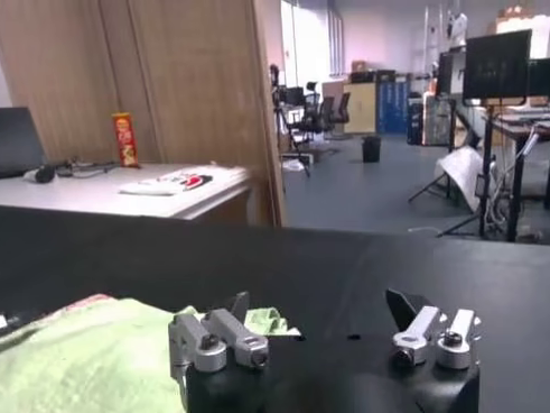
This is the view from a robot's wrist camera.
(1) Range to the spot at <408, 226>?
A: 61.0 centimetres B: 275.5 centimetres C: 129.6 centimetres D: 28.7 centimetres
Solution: B
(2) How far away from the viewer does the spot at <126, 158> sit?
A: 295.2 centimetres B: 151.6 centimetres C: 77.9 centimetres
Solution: B
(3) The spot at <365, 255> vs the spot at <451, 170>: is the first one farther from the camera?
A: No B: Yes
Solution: A
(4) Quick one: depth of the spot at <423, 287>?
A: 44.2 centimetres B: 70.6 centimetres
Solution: A
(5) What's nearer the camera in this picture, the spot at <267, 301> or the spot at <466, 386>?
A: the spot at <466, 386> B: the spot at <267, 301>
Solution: A
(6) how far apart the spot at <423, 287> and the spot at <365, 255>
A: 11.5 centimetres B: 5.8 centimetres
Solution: A
